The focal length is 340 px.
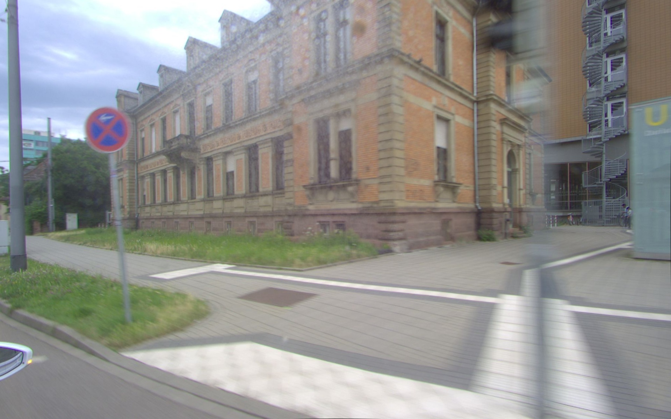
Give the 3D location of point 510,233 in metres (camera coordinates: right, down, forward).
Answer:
(8.81, 0.84, 17.30)

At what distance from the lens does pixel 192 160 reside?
2443 centimetres

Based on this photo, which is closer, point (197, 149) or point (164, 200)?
point (197, 149)

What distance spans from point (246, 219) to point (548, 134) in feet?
59.9

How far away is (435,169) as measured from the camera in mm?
13804

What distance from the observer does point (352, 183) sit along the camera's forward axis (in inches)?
496

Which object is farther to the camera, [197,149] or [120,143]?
[197,149]

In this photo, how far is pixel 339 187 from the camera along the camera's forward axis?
13372mm

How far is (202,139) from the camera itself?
76.3ft

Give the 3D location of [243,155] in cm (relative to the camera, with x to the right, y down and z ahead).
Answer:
(-528, -331, 1969)

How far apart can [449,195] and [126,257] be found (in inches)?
508

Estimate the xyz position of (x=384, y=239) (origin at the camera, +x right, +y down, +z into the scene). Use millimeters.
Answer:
(1680, 797, 11871)

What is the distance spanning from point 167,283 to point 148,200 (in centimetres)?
2700

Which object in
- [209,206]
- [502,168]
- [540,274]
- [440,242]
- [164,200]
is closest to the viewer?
[540,274]

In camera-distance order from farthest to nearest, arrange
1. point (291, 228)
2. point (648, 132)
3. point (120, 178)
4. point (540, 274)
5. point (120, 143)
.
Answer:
point (120, 178) → point (291, 228) → point (648, 132) → point (540, 274) → point (120, 143)

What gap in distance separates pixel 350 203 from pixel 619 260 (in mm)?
8271

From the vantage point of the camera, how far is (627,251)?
37.6ft

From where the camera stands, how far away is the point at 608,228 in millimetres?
26232

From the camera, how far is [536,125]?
2547 millimetres

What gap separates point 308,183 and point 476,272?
8397 millimetres

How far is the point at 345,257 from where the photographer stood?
9839mm

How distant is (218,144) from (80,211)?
102ft

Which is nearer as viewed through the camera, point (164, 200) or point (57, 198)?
point (164, 200)
